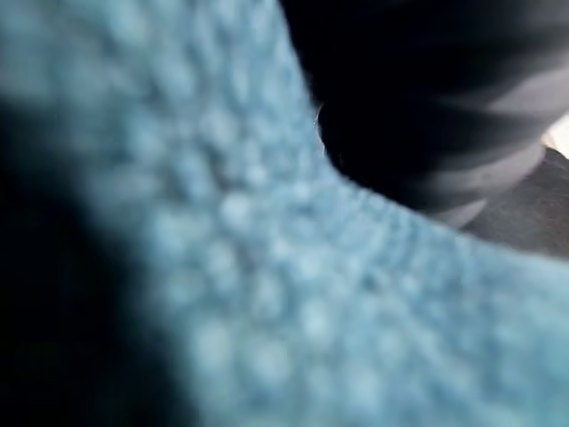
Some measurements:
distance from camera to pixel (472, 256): 7.0 cm
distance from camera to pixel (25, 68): 4.1 cm
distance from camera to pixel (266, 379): 4.6 cm
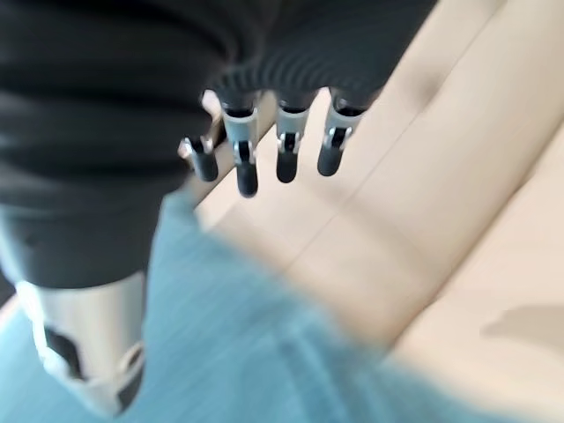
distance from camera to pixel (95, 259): 6.5 cm
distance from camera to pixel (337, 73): 7.7 cm
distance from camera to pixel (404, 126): 47.7 cm
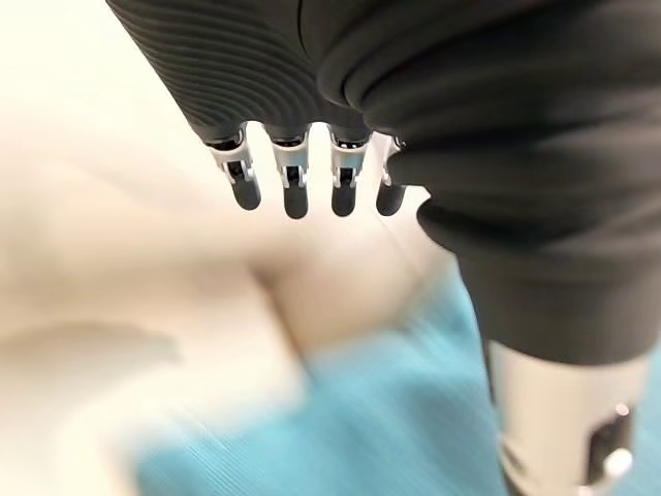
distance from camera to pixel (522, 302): 6.6 cm
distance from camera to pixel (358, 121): 11.2 cm
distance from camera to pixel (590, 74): 4.3 cm
